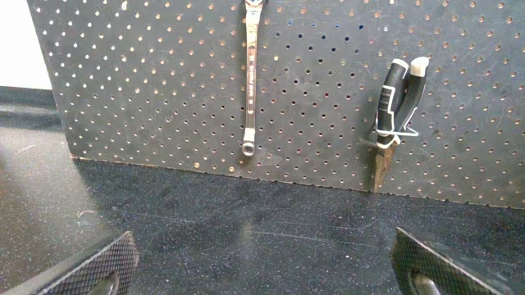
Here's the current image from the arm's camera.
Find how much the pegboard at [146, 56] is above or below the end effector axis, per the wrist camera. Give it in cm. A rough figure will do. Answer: 3 up
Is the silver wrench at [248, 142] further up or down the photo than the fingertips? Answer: Up
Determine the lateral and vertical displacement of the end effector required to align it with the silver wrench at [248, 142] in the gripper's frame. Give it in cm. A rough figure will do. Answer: 3 to the left, 7 down
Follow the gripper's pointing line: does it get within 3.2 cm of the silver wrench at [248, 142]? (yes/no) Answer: No
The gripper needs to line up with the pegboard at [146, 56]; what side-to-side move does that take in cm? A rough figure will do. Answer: 16 to the left
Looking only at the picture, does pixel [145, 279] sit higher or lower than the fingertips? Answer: Lower
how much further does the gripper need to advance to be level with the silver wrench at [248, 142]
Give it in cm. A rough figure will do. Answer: 24
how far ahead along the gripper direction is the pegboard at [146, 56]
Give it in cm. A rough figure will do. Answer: 27
